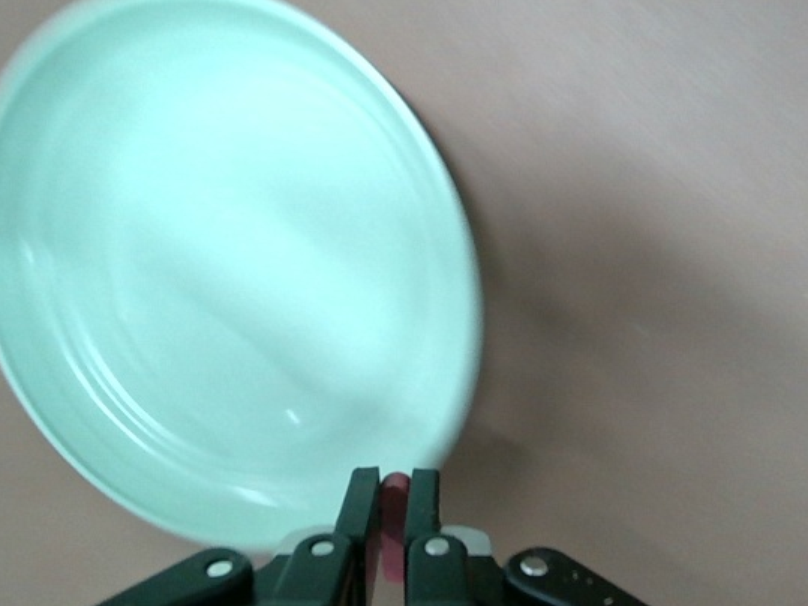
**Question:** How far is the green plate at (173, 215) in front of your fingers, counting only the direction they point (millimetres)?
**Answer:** 60 mm.

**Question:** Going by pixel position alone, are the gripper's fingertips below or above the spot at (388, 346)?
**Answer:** Below.

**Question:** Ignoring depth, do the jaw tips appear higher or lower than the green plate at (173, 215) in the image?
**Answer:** Lower.

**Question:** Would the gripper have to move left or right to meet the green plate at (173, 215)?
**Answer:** Left.

